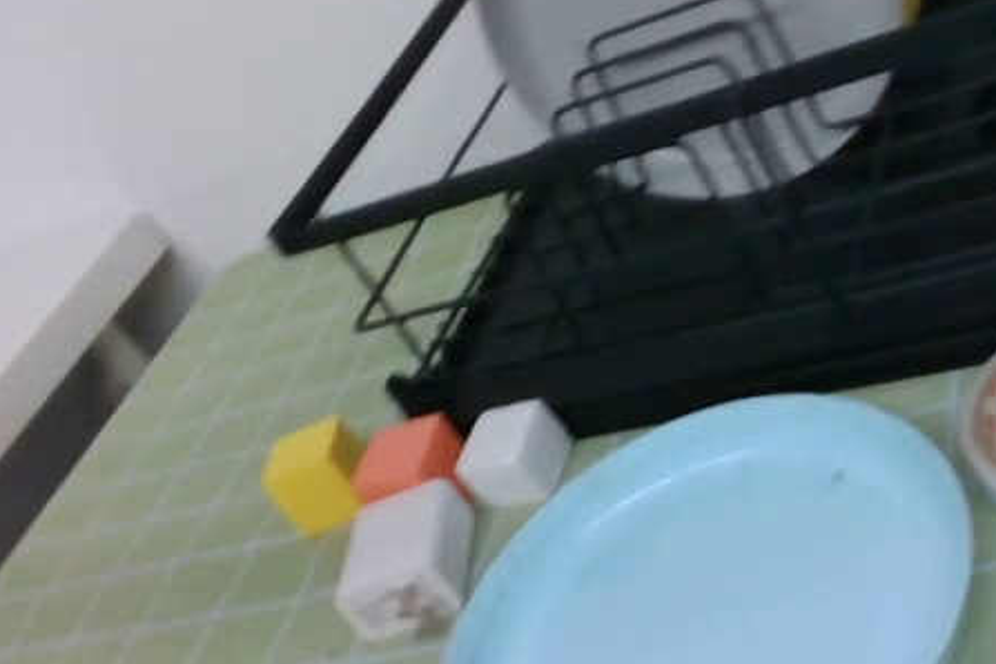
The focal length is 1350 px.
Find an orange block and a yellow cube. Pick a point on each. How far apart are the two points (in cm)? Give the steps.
Orange block: at (408, 453), depth ≈ 55.4 cm
Yellow cube: at (310, 464), depth ≈ 58.5 cm
Offset across the image ≈ 4.8 cm
Depth offset = 58.5 - 55.4 = 3.1 cm
Total distance = √(offset across the image² + depth offset²) = √(4.8² + 3.1²) = 5.7 cm
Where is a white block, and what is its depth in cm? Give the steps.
Pixel: (518, 442)
Edge pixels: (495, 504), (536, 401)
Size in pixels = √((536 - 495)² + (504 - 401)²) = 111 px
Actual size ≈ 4.5 cm
Distance from the camera = focal length · actual size / size in pixels = 1350 · 4.5 / 111 = 54.7 cm
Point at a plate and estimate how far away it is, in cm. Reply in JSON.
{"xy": [711, 636], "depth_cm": 44.6}
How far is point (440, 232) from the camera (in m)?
0.79
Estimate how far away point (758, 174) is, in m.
0.60
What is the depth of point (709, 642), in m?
0.45
